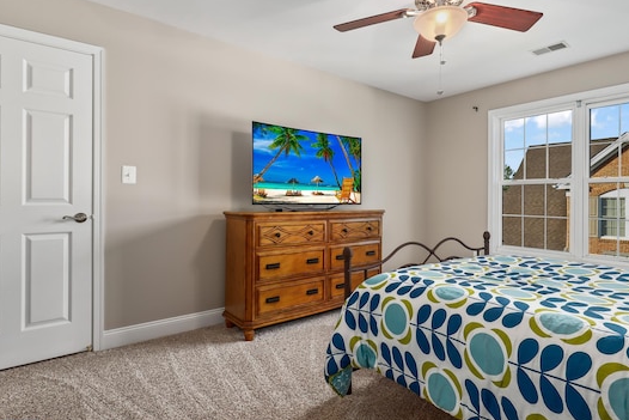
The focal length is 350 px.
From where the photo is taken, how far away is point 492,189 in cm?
398

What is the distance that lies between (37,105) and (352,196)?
2587 millimetres

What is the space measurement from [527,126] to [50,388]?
4629 mm

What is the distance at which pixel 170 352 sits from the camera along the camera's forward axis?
2.61 metres

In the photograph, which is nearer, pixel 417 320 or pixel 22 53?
pixel 417 320

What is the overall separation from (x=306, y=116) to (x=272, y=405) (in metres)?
2.59

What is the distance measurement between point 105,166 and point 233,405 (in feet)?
6.05

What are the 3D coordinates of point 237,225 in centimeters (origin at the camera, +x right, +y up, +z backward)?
(-61, -12, -290)

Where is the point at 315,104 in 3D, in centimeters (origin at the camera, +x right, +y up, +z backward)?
(2, 110, -365)

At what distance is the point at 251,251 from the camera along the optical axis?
2785mm

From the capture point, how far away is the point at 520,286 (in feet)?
5.74

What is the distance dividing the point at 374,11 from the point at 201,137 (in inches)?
66.3

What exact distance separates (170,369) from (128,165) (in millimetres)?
1456

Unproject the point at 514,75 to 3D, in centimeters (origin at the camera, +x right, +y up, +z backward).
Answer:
(217, 145, -362)

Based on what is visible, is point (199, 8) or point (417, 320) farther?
point (199, 8)

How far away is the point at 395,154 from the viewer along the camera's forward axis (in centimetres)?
437

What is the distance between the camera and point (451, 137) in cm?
441

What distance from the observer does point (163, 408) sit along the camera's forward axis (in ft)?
6.36

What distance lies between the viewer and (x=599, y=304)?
1433 millimetres

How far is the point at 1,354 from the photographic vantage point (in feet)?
7.78

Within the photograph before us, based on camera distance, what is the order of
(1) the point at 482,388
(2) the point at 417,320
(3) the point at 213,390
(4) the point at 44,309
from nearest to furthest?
(1) the point at 482,388 → (2) the point at 417,320 → (3) the point at 213,390 → (4) the point at 44,309

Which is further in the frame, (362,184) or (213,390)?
(362,184)

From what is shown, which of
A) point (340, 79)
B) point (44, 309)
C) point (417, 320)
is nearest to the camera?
point (417, 320)
